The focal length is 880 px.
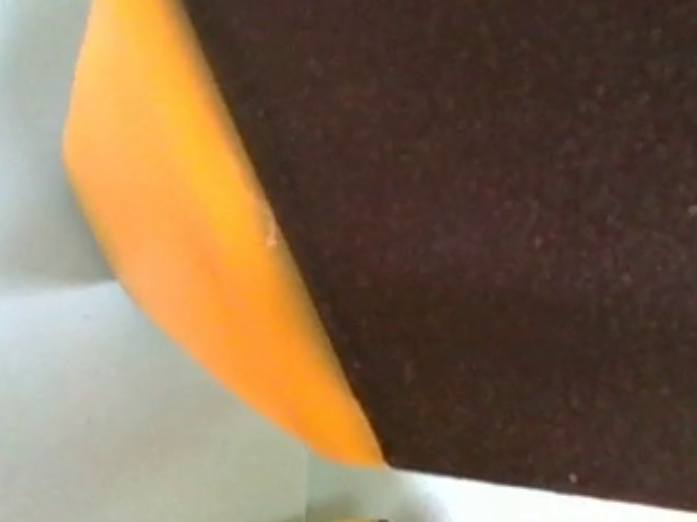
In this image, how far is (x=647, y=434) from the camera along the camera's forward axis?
0.155 feet

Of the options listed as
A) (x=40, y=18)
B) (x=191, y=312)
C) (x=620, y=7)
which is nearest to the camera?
(x=620, y=7)

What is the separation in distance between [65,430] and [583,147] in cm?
6.0

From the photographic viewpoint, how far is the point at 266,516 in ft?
0.303

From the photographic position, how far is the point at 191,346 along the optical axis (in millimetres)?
69

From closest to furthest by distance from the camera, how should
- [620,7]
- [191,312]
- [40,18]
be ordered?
[620,7]
[191,312]
[40,18]

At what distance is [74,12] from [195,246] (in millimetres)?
41

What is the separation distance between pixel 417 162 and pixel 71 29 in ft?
0.174

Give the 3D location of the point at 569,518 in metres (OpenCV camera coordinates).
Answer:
(0.029, 0.033, 0.111)

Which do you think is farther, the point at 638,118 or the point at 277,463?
the point at 277,463

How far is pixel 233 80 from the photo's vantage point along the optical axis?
0.159 feet

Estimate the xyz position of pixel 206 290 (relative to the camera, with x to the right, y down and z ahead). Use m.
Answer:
(-0.009, 0.002, 0.059)

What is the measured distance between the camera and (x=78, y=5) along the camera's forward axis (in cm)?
8.7

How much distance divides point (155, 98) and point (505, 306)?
0.90 inches

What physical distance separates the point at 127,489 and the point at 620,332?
0.187ft

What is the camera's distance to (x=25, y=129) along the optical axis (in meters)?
0.084

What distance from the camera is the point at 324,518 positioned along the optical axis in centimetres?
9.5

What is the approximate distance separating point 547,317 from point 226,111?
0.070 ft

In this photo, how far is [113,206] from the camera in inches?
2.77

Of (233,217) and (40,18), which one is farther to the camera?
(40,18)

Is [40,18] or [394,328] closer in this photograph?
[394,328]

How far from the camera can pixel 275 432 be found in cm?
9.3

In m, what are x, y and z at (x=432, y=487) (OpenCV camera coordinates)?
(0.010, 0.026, 0.102)
